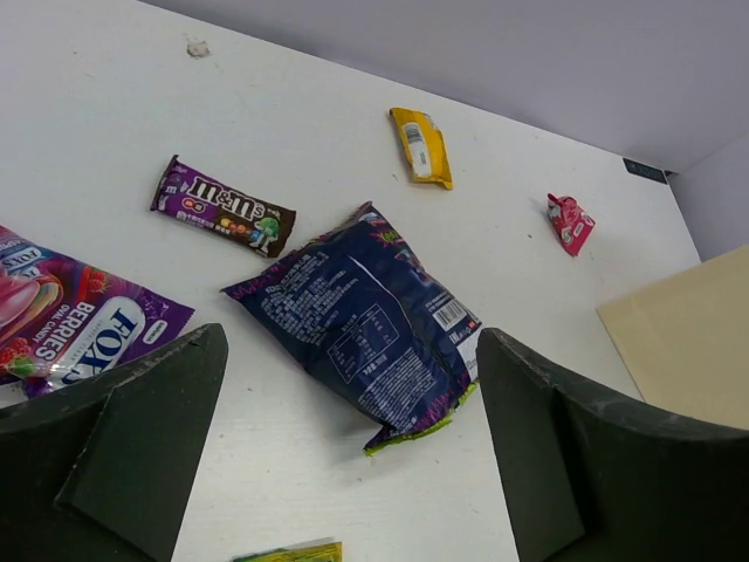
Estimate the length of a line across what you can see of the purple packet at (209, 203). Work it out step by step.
True size ≈ 12.4 cm
Edge pixels: (161, 181), (286, 240)
Size in the image = √((286 − 161)² + (240 − 181)²) = 138 px
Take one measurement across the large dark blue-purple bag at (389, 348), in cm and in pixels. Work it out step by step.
True size ≈ 19.5 cm
Edge pixels: (301, 249), (449, 416)
Size in the image = √((449 − 301)² + (416 − 249)²) = 223 px
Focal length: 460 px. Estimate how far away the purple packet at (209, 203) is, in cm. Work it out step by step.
Depth = focal length × true size ÷ size in the image = 460 × 12.4 ÷ 138 = 41.3 cm
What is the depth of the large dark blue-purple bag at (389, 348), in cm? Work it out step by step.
Depth = focal length × true size ÷ size in the image = 460 × 19.5 ÷ 223 = 40.2 cm
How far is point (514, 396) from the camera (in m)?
0.11
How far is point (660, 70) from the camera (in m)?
0.66
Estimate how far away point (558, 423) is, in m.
0.09
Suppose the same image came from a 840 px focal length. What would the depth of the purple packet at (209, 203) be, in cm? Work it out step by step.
Depth = focal length × true size ÷ size in the image = 840 × 12.4 ÷ 138 = 75.5 cm
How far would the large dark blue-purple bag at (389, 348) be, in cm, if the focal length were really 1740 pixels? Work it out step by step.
Depth = focal length × true size ÷ size in the image = 1740 × 19.5 ÷ 223 = 152.2 cm
